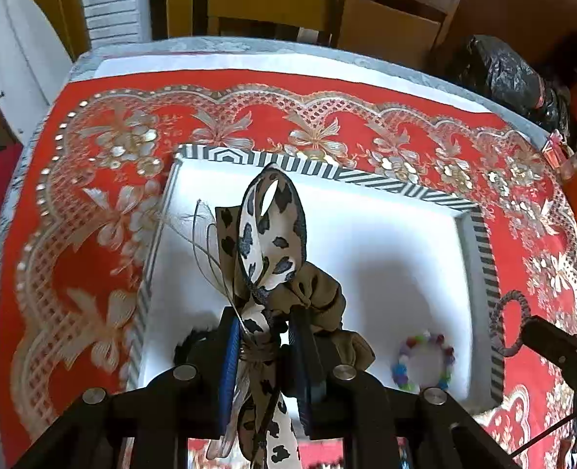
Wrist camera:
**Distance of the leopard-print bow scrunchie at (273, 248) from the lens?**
118 mm

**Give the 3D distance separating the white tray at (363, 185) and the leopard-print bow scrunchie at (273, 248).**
196 mm

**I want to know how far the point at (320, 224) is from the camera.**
279 mm

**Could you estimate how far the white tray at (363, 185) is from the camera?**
288 mm

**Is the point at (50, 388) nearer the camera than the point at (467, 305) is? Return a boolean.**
True

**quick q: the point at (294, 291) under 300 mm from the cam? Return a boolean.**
True

